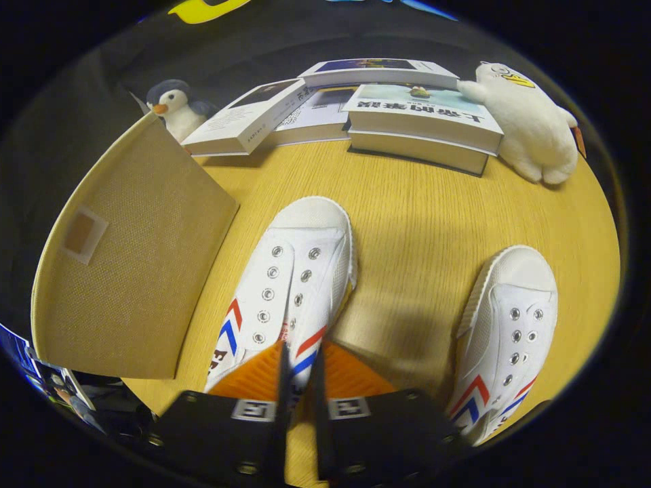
depth from camera for the storage box at (132, 271)
1) 3.4cm 2) 6.7cm 3) 26.9cm 4) 13.5cm
4
The plush penguin at (174, 108) nearer to the lens than the spot at pixel (411, 210)?
1) Yes 2) No
2
For this image, determine the depth of the spot at pixel (167, 289).
1) 70.7cm 2) 35.2cm 3) 141.8cm 4) 17.6cm
4
